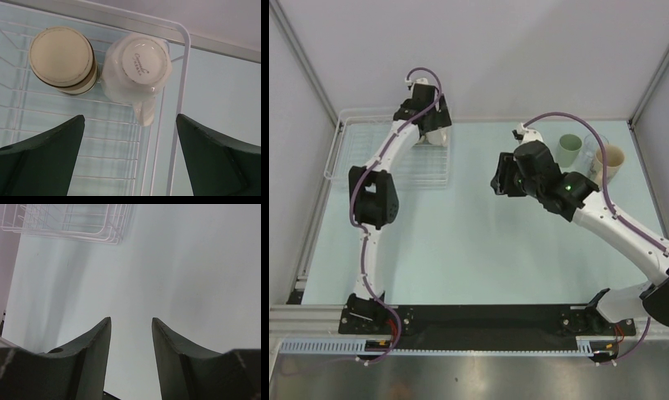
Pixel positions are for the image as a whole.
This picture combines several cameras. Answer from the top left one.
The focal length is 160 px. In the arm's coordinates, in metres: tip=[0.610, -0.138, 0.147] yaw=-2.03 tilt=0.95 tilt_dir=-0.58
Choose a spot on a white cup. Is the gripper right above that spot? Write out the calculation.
White cup: at (140, 67)
Where the gripper would land: (118, 114)
Error right in the image ≈ 0.009 m
Error up in the image ≈ 0.047 m
Image right, in the arm's axes = (cos(yaw), sin(yaw)) = (cos(-2.03), sin(-2.03)) = (-0.443, -0.896)
Image up, in the arm's axes = (-sin(yaw), cos(yaw)) = (0.896, -0.443)
Move = error right × image right + error up × image up = 0.009 × (-0.443, -0.896) + 0.047 × (0.896, -0.443) = (0.038, -0.029) m
Target = tip + move = (0.610, -0.138) + (0.038, -0.029) = (0.648, -0.167) m
Distance to move = √(0.038² + (-0.029)²) = 0.048 m
Lined up (within 0.02 m)? 0.048 ≥ 0.02, so no
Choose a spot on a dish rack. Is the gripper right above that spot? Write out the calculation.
Dish rack: at (185, 57)
Where the gripper would land: (118, 114)
Error right in the image ≈ 0.123 m
Error up in the image ≈ 0.103 m
Image right, in the arm's axes = (cos(yaw), sin(yaw)) = (cos(-2.03), sin(-2.03)) = (-0.443, -0.896)
Image up, in the arm's axes = (-sin(yaw), cos(yaw)) = (0.896, -0.443)
Move = error right × image right + error up × image up = 0.123 × (-0.443, -0.896) + 0.103 × (0.896, -0.443) = (0.038, -0.156) m
Target = tip + move = (0.610, -0.138) + (0.038, -0.156) = (0.648, -0.294) m
Distance to move = √(0.038² + (-0.156)²) = 0.161 m
Lined up (within 0.02 m)? 0.161 ≥ 0.02, so no
